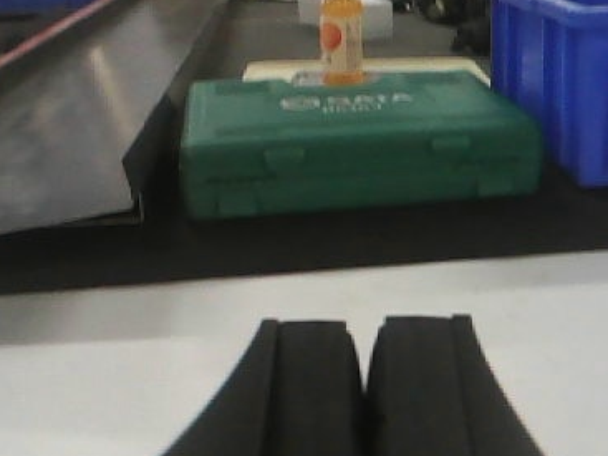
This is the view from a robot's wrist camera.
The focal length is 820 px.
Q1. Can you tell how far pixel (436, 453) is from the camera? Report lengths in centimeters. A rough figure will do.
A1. 9cm

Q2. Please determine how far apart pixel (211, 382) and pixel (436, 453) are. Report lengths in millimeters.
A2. 511mm

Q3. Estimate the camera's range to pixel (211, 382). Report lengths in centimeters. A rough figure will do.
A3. 58cm

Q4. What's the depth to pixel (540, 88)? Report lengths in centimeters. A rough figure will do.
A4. 85cm

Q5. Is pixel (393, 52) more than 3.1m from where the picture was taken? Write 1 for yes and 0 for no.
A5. 0

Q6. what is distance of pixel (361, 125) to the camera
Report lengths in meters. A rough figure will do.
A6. 0.77m

